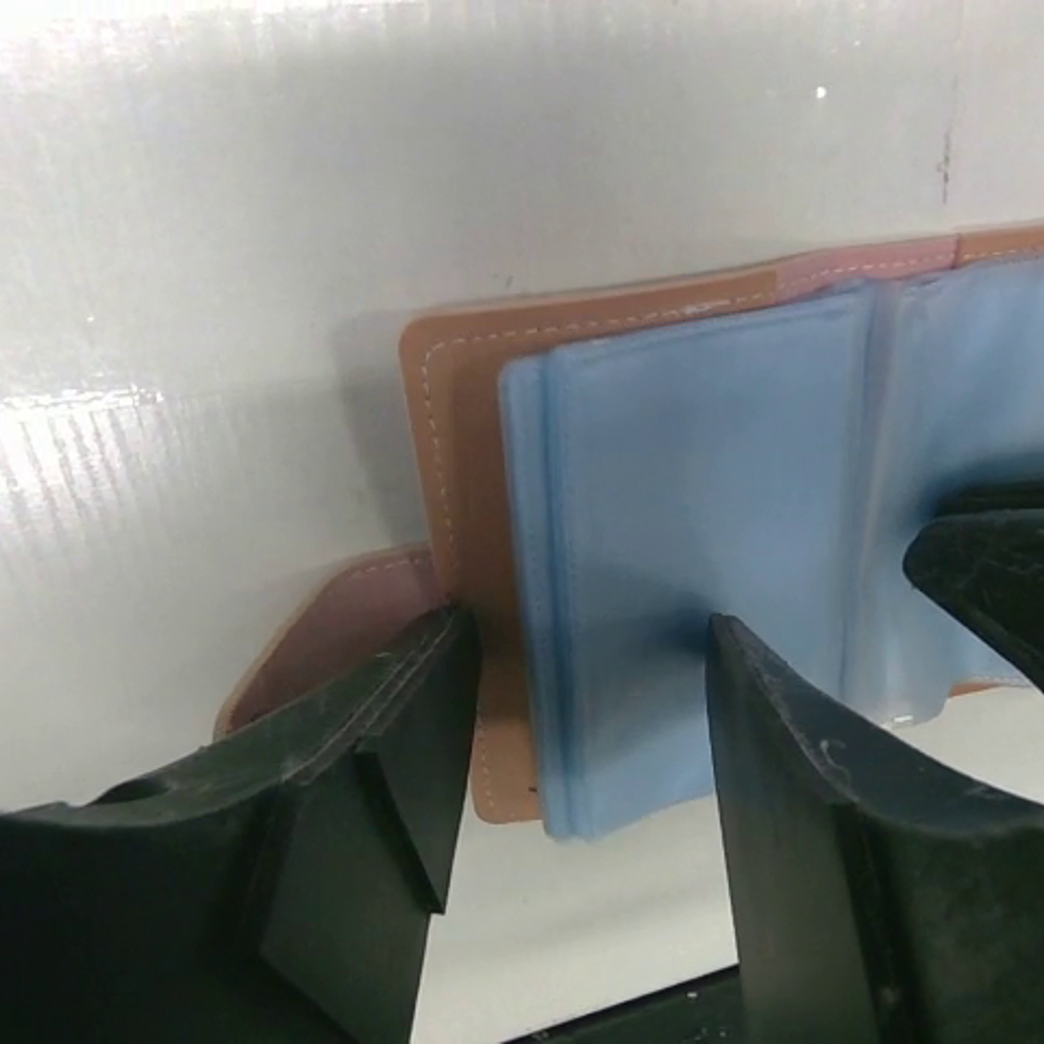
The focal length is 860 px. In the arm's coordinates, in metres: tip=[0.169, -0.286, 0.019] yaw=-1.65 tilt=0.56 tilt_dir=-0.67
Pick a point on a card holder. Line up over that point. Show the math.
Card holder: pixel (744, 466)
Where the gripper would land: (590, 622)
Gap right in the picture ≈ 0.028 m
Gap up in the picture ≈ 0.025 m
Picture right, in the arm's axes = (cos(yaw), sin(yaw)) = (cos(-1.65), sin(-1.65)) = (-0.079, -0.997)
Picture up, in the arm's axes = (-sin(yaw), cos(yaw)) = (0.997, -0.079)
Move = gap right × picture right + gap up × picture up = 0.028 × (-0.079, -0.997) + 0.025 × (0.997, -0.079) = (0.023, -0.030) m
New position = tip + move = (0.169, -0.286) + (0.023, -0.030) = (0.192, -0.316) m
Distance to move = √(0.023² + (-0.030)²) = 0.038 m
Lined up before the move (within 0.02 m)? 0.038 ≥ 0.02, so no
